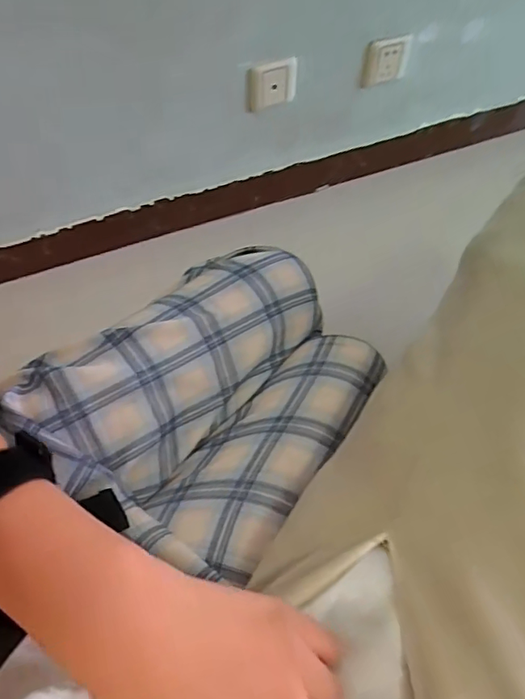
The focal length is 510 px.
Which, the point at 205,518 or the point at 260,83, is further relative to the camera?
the point at 260,83

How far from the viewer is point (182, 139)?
0.892 m

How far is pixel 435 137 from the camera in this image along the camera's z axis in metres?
1.111

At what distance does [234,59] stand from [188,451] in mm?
641

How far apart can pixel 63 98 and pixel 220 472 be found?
614mm

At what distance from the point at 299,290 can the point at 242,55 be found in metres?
0.511

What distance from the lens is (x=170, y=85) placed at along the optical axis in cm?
77.6

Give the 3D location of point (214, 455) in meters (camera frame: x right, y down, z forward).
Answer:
(-0.038, 0.084, 0.405)

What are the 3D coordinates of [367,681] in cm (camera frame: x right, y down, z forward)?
(4.9, 15.6, 24.2)

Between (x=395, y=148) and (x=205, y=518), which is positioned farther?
(x=395, y=148)

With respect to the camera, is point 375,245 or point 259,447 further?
point 375,245

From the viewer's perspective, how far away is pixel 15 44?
0.585 m

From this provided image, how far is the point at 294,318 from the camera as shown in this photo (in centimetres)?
46.0

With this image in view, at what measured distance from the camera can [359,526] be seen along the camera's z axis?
10.97 inches

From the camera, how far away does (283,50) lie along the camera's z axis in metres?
0.820

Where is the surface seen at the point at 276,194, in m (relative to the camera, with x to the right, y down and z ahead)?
(0.030, -0.328, 1.091)

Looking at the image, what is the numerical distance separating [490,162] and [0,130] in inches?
39.60

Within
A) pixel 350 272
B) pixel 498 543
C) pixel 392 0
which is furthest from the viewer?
pixel 350 272

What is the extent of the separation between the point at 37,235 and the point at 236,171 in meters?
0.391

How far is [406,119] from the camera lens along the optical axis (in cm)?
102.9

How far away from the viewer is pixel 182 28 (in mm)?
676

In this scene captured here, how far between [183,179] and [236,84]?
0.210 m

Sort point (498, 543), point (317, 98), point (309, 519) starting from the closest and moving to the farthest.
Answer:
point (498, 543)
point (309, 519)
point (317, 98)
